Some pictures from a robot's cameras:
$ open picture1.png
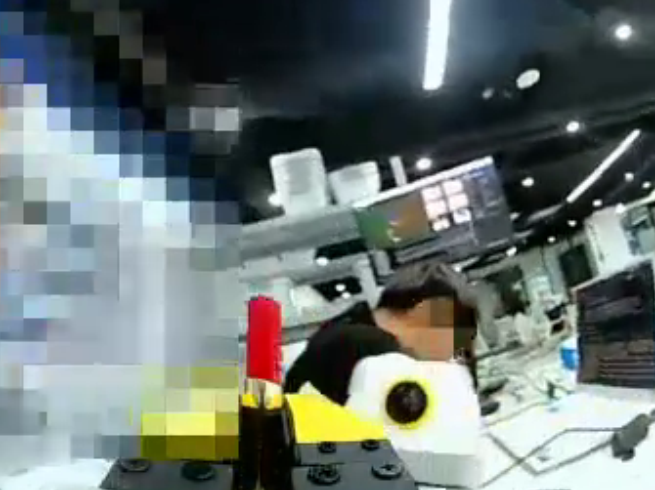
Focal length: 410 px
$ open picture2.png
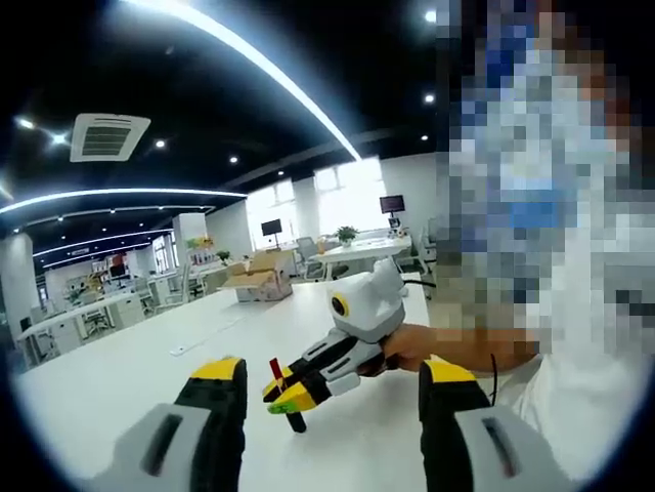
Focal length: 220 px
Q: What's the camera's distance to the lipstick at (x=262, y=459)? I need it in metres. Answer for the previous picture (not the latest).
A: 0.10m
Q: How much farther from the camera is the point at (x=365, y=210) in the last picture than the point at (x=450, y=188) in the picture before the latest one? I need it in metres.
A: 3.19m
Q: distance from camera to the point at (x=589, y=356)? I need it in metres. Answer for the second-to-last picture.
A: 0.75m
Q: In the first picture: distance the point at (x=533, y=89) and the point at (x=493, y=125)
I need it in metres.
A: 0.53m
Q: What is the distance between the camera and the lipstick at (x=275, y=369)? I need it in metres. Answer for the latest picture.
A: 0.19m
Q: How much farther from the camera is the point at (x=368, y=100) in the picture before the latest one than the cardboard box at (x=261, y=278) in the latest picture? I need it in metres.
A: 2.12m
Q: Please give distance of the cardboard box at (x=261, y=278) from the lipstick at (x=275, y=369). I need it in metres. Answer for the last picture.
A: 0.66m
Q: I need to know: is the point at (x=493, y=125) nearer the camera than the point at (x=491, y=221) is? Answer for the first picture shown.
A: No
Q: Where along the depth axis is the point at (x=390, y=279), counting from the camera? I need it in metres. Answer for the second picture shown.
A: 0.22m
